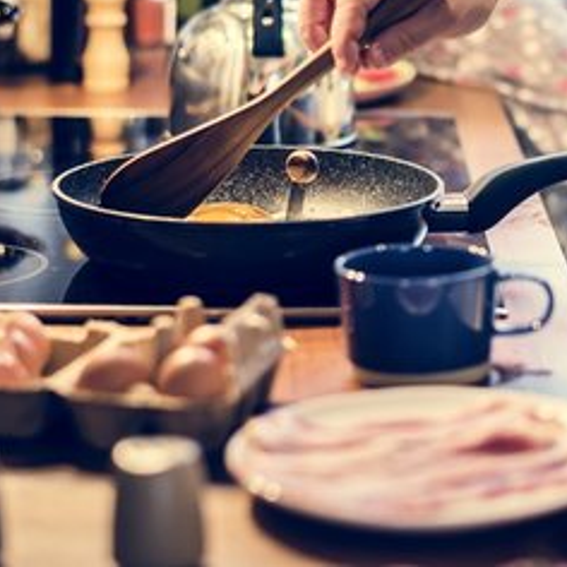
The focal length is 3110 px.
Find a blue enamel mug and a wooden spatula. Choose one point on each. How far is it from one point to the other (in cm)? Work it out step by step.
Blue enamel mug: at (428, 313), depth ≈ 183.0 cm
Wooden spatula: at (241, 126), depth ≈ 215.1 cm
Difference across the image ≈ 17.5 cm
Depth difference = 215.1 − 183.0 = 32.1 cm
Straight-line distance = √(difference across the image² + depth difference²) = √(17.5² + 32.1²) = 36.6 cm
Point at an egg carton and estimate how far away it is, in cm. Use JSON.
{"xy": [90, 404], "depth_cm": 173.6}
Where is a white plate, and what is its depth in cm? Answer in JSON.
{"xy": [426, 455], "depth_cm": 166.1}
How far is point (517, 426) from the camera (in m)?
1.684
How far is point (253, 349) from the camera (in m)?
1.801
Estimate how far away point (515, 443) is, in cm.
167.7
